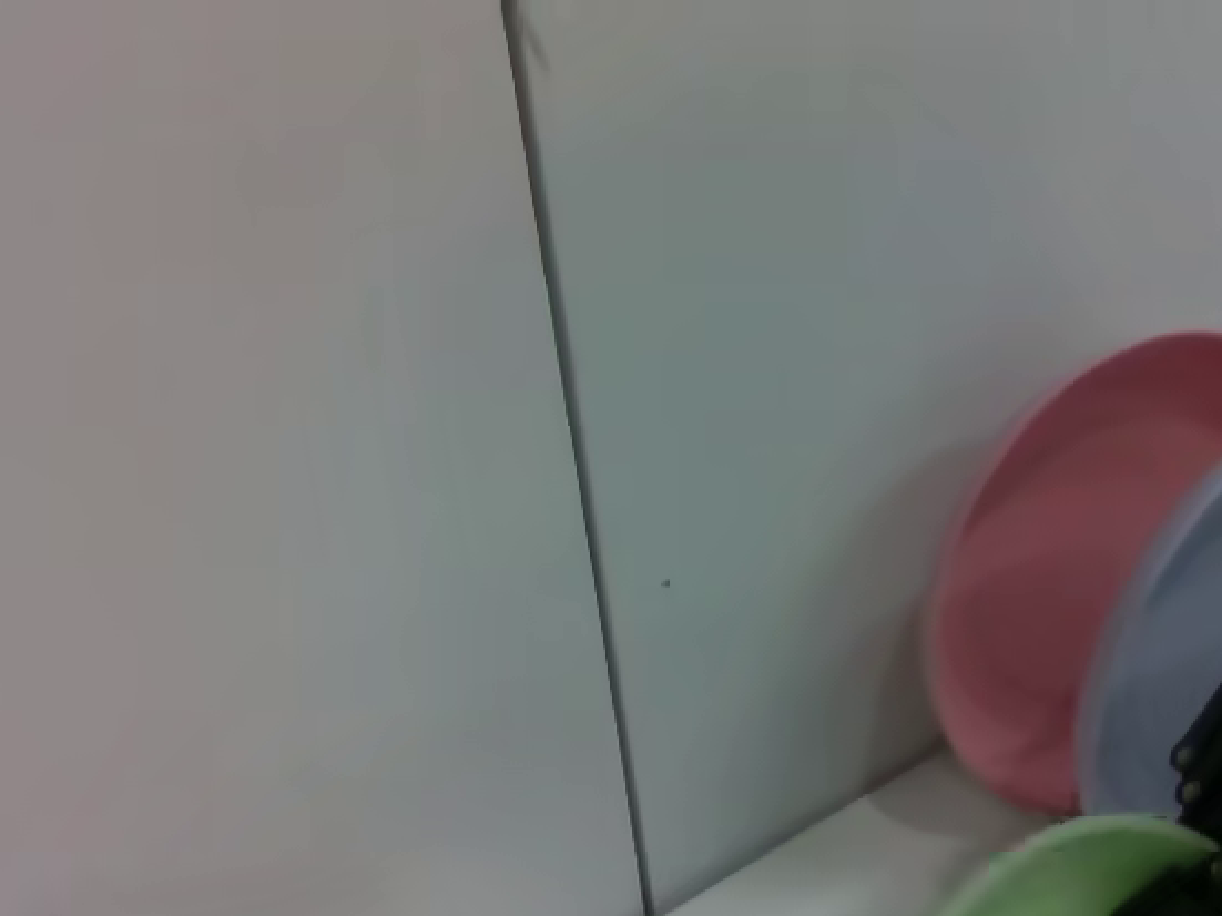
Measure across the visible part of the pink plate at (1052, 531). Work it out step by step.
Physical size ≈ 18.1 cm
Edges: (963, 757), (1199, 333)
Apparent size = sqrt((1199 - 963)^2 + (757 - 333)^2) = 485 px
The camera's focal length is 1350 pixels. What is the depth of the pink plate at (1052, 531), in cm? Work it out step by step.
Depth = focal length * physical size / apparent size = 1350 * 18.1 / 485 = 50.4 cm
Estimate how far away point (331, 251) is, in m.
0.359
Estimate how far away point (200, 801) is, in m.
0.393
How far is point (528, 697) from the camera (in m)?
0.456
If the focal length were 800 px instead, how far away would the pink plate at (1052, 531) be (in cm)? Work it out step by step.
Depth = focal length * physical size / apparent size = 800 * 18.1 / 485 = 29.9 cm
